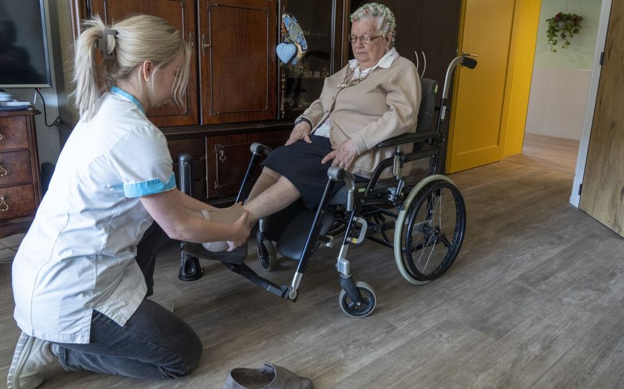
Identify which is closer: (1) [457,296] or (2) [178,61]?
(2) [178,61]

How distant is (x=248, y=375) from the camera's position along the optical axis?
152 cm

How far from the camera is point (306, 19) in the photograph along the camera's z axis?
2.90 meters

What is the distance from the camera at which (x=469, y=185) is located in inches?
161

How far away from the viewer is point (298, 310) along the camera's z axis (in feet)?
6.67

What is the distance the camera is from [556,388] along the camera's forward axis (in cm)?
161

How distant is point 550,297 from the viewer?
7.27ft

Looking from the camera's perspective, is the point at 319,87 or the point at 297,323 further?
the point at 319,87

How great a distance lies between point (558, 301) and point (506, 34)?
10.3ft

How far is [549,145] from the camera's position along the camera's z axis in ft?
20.1

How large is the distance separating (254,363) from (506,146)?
4284 millimetres

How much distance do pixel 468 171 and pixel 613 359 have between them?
292 centimetres

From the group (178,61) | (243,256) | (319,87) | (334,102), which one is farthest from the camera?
(319,87)

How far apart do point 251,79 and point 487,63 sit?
8.63 feet

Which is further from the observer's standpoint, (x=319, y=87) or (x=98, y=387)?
(x=319, y=87)

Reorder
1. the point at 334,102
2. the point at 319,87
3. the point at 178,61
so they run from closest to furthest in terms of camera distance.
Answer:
the point at 178,61
the point at 334,102
the point at 319,87

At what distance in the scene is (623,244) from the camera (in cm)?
288

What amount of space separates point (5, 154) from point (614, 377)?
2.53 m

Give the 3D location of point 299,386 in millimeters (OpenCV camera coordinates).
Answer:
(-37, 567, 1507)

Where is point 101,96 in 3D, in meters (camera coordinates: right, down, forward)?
(-0.57, -0.27, 1.38)

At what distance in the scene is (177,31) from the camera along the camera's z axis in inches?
54.7

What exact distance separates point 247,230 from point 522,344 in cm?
108

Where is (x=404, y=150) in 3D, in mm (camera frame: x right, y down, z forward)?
(403, -193, 2244)
